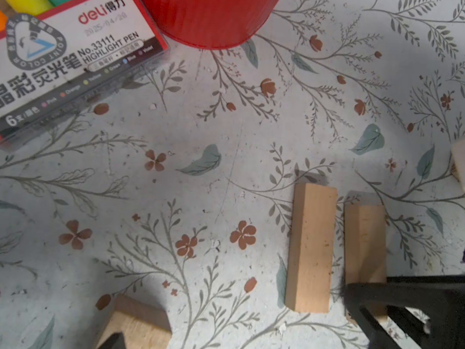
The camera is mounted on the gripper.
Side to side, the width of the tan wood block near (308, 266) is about 2.8 centimeters.
